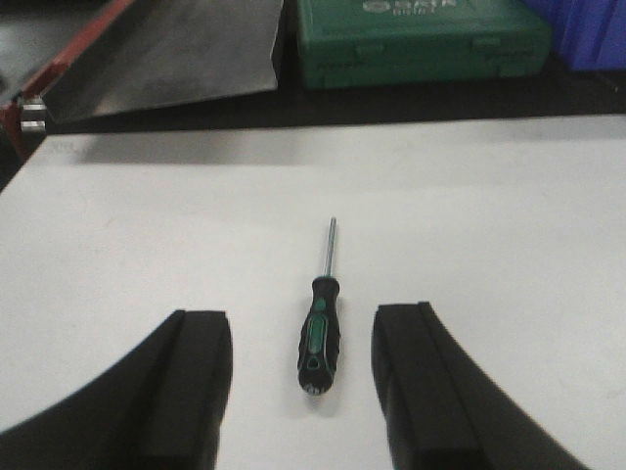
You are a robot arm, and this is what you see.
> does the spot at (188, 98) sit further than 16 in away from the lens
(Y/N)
Y
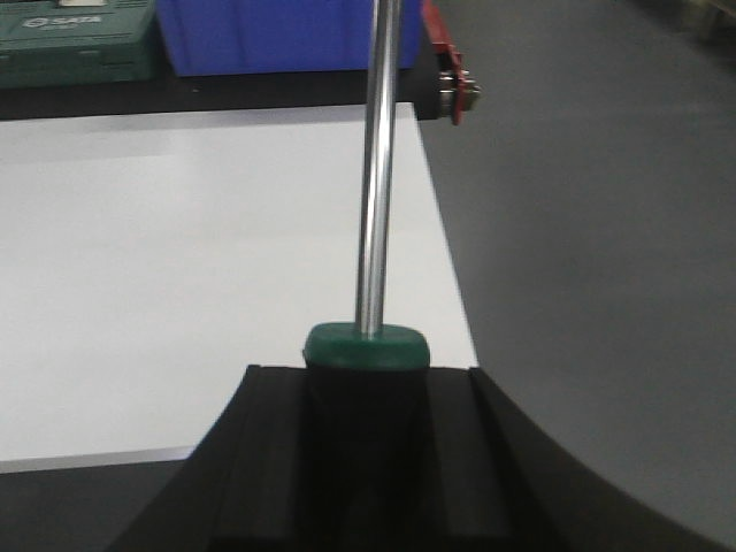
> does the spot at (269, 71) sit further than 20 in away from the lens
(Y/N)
Y
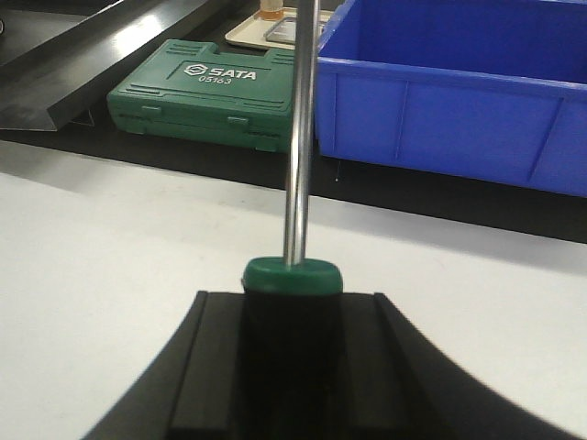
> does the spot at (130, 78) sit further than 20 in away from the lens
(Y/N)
Y
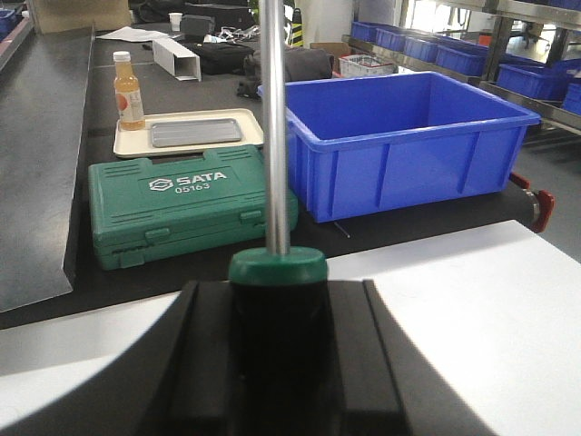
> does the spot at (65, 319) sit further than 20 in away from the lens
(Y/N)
Y
